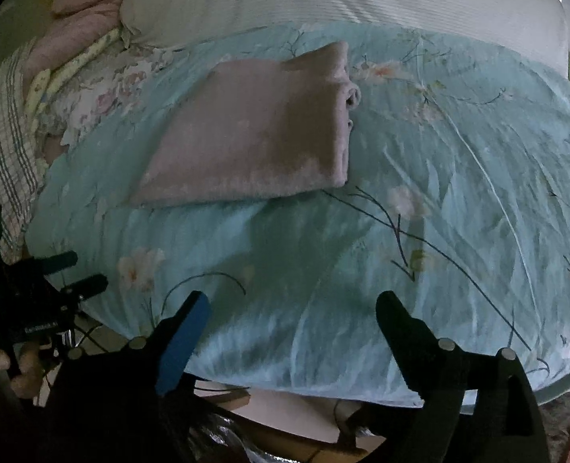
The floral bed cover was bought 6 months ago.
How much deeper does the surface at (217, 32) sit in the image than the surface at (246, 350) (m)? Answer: Approx. 0.39 m.
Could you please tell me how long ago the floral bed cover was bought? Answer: 6 months ago
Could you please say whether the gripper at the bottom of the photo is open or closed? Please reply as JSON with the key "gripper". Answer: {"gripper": "open"}
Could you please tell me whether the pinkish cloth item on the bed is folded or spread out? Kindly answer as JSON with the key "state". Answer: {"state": "folded"}
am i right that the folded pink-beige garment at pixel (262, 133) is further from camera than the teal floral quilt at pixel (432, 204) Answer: Yes.
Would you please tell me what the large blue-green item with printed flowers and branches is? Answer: A floral bed cover
